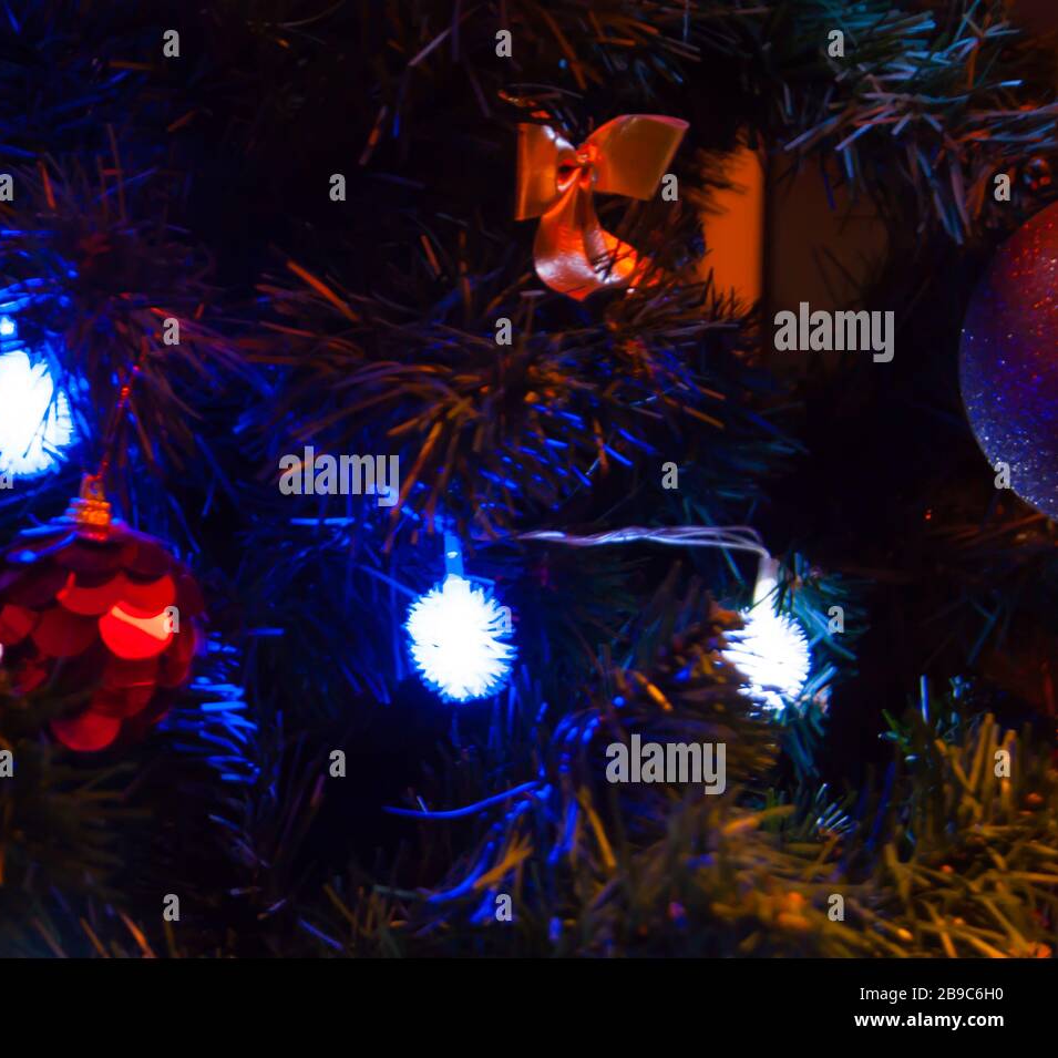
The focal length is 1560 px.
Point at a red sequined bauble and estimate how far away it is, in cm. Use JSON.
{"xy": [92, 622], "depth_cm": 39.0}
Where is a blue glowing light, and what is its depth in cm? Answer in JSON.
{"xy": [459, 639], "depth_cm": 44.4}
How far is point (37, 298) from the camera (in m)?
0.399
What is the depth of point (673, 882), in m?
0.341
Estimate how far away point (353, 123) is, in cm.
43.4
